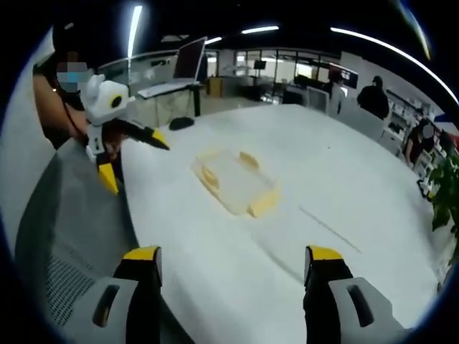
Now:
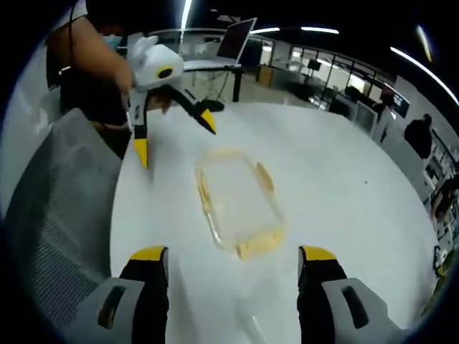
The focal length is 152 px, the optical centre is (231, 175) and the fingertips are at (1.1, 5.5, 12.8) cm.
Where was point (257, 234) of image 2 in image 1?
[259, 198]
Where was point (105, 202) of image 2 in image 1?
[118, 214]
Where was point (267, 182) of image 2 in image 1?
[252, 162]
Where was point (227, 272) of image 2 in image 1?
[249, 229]
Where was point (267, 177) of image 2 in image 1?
[251, 158]
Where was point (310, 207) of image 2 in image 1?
[290, 172]
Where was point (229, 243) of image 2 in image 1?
[241, 209]
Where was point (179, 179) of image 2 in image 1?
[181, 179]
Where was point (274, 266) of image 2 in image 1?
[281, 215]
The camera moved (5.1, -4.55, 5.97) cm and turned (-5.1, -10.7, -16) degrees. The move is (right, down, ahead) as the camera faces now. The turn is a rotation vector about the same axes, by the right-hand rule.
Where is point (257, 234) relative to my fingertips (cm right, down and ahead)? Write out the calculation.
Same point in image 1: (259, 198)
Lens distortion: too large to triangulate
Estimated depth ~ 19.7 cm
Right of the camera ~ 3.6 cm
Down from the camera ~ 8.2 cm
Offset = (right, down, depth) - fingertips = (3.6, 8.2, 19.7) - (1.1, 5.5, 12.8) = (2.5, 2.7, 6.9) cm
Would closing now pinch that exact spot? no
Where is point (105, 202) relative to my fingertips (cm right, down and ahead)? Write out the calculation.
Same point in image 1: (118, 214)
Lens distortion: too large to triangulate
Estimated depth ~ 19.9 cm
Right of the camera ~ -22.6 cm
Down from the camera ~ 4.8 cm
Offset = (right, down, depth) - fingertips = (-22.6, 4.8, 19.9) - (1.1, 5.5, 12.8) = (-23.7, -0.7, 7.1) cm
Would closing now pinch that exact spot? no
